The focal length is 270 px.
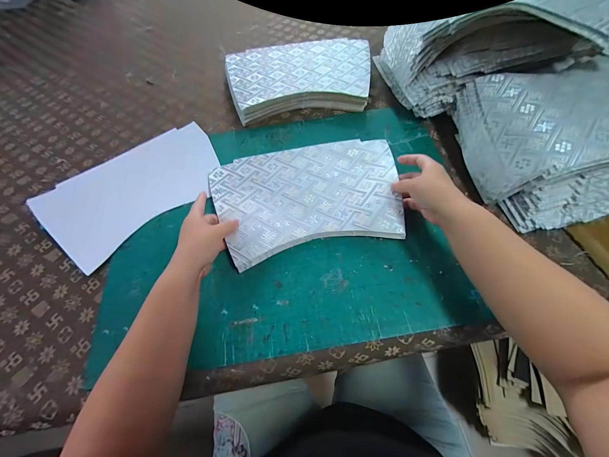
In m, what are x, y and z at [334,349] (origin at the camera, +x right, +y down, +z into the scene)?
(0.040, 0.160, 0.354)

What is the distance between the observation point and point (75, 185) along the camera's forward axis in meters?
0.506

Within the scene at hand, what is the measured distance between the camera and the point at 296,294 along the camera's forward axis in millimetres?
388

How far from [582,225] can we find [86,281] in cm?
77.1

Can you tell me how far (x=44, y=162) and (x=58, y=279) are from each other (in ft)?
0.979

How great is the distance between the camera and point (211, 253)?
361 millimetres

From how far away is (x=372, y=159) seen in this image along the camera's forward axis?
0.485 meters

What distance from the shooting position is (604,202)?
0.396 metres

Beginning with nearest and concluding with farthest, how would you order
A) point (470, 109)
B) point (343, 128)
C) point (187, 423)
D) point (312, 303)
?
point (312, 303), point (470, 109), point (343, 128), point (187, 423)

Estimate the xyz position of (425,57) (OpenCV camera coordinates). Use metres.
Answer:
(0.224, -0.315, 0.494)

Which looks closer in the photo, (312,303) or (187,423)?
(312,303)

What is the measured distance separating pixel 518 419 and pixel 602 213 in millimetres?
670

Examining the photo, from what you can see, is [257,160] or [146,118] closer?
[257,160]

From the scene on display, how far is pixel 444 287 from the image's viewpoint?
378 mm

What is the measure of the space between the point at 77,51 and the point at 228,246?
885mm

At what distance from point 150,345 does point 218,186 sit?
274 mm

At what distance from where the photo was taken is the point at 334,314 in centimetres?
37.1

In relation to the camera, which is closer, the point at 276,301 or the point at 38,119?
the point at 276,301

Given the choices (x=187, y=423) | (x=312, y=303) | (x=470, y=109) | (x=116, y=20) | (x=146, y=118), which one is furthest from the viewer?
(x=187, y=423)

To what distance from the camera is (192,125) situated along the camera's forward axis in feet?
1.893

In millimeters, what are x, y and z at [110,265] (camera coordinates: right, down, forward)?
(-312, 60, 430)

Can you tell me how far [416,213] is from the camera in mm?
428

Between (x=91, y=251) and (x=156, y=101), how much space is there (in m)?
0.400
